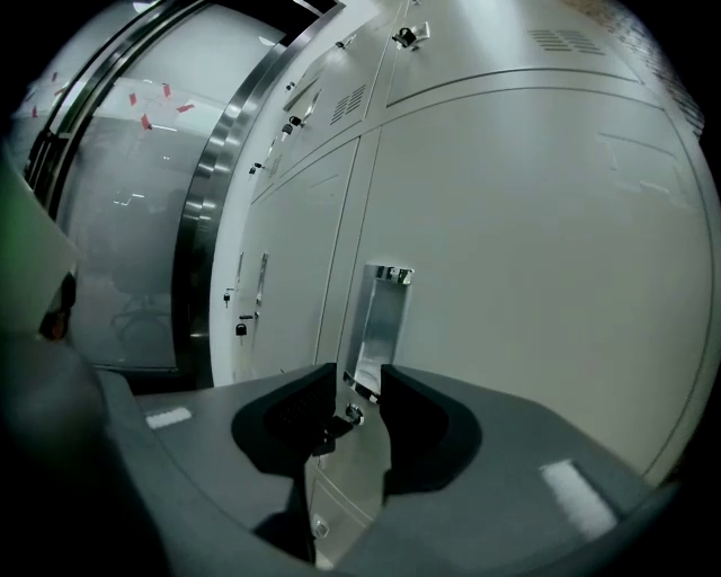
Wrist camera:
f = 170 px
- How far is the lock at 352,416 from me, looking through this camera in cm? Return JSON.
- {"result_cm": 12.6}
- Tell me how far it is between the recessed handle at 382,322 and the lock at 352,416. Use cm. Return JSON.
- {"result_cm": 8.9}
- For pixel 358,183 and pixel 408,328, which is farther from the camera? Return JSON.
- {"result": "pixel 358,183"}
- Estimate depth: the recessed handle at 382,322. Use cm. Return JSON.
- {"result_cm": 12.3}
- What distance separates pixel 348,295 from the camera in cm? Return JSON.
- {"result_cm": 14.9}
- Of pixel 286,357 and pixel 207,223, is the latter farther from the camera? Return JSON.
- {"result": true}
